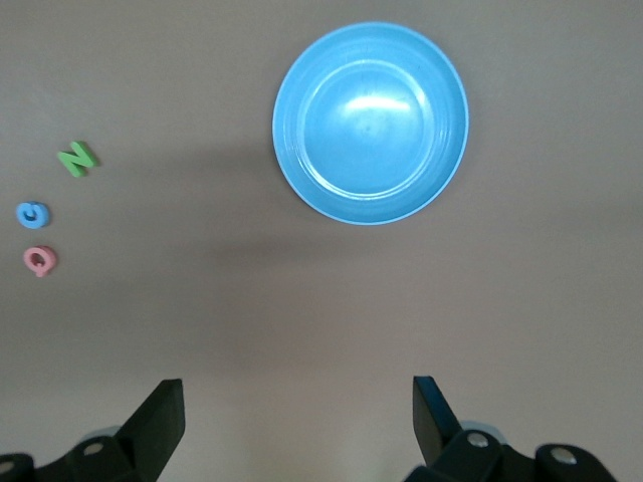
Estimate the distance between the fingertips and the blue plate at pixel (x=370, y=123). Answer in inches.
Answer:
12.2
